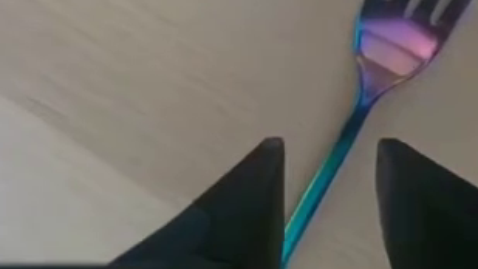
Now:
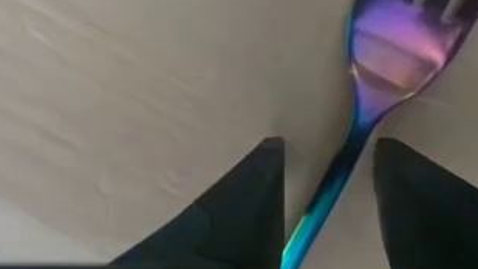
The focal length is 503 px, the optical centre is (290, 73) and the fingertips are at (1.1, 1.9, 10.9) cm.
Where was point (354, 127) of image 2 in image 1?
[358, 104]
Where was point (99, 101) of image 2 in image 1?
[168, 80]
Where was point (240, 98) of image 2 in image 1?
[271, 80]
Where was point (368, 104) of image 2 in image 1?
[369, 86]
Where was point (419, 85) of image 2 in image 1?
[411, 73]
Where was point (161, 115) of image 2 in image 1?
[213, 91]
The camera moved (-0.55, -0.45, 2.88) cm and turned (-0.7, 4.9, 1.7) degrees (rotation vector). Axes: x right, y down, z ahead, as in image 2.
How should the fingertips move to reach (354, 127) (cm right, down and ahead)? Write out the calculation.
Match in image 1: (358, 104)
Lens distortion: small
Without the rotation = (358, 104) rotated by (0.7, -4.9, -1.7) degrees = (315, 96)
Parallax in x = 315 - 354 = -39 px
Pixels from centre = 315 - 290 = 25 px
Depth = (focal length · move right - pixels from centre · move ahead) / parallax = (503 · (-0.55) - 25 · 2.88) / (-39) = (-276.65 - 72) / (-39) = -348.65 / (-39) = 8.9 cm
Right of the camera = (x - centre x) · depth / focal length = (354 - 290) · 8.9 / 503 = 1.1 cm
Down from the camera = (y - centre y) · depth / focal length = (127 - 73) · 8.9 / 503 = 1.0 cm
Offset = (right, down, depth) - fingertips = (1.1, 1.0, 8.9) - (1.1, 1.9, 10.9) = (0.0, -0.9, -2.0) cm
Is that point where the fingertips would close? maybe
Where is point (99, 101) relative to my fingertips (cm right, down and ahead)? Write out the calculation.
Match in image 1: (168, 80)
Lens distortion: small
Without the rotation = (168, 80) rotated by (0.7, -4.9, -1.7) degrees = (122, 78)
Parallax in x = 122 - 99 = 23 px
Pixels from centre = 122 - 290 = -168 px
Depth = (focal length · move right - pixels from centre · move ahead) / parallax = (503 · (-0.55) - (-168) · 2.88) / 23 = (-276.65 - (-483.84)) / 23 = 207.19 / 23 = 9.0 cm
Right of the camera = (x - centre x) · depth / focal length = (99 - 290) · 9.0 / 503 = -3.4 cm
Down from the camera = (y - centre y) · depth / focal length = (101 - 73) · 9.0 / 503 = 0.5 cm
Offset = (right, down, depth) - fingertips = (-3.4, 0.5, 9.0) - (1.1, 1.9, 10.9) = (-4.5, -1.4, -1.9) cm
Is that point where the fingertips would close? no
